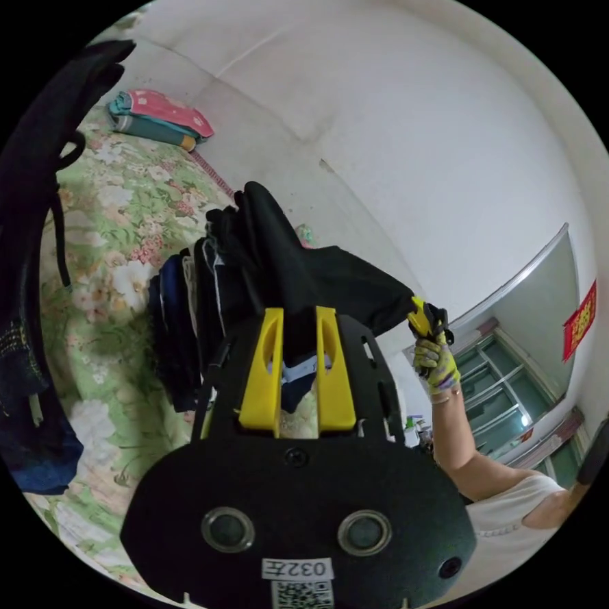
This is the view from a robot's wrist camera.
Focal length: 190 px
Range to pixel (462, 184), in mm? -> ~637 mm
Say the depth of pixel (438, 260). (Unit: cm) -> ~81.4 cm
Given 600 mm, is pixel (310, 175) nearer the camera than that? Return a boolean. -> false
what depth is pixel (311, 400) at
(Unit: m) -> ~0.521 m
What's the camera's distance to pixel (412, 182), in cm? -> ~72.0 cm
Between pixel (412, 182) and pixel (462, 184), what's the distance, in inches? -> ~10.6 in
